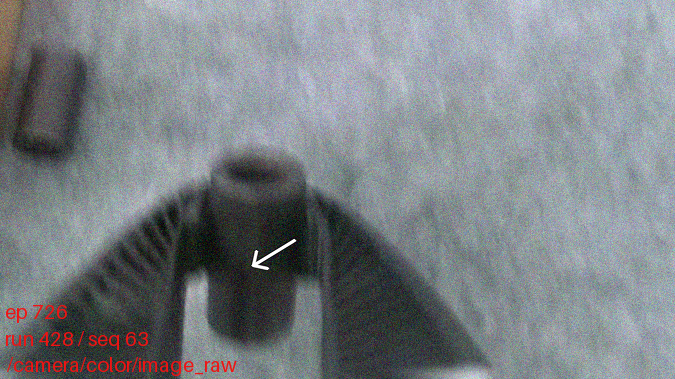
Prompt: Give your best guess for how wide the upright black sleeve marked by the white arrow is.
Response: 1.9 centimeters

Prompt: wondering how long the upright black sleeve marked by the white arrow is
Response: 4.2 centimeters

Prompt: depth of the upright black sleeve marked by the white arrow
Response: 12.1 centimeters

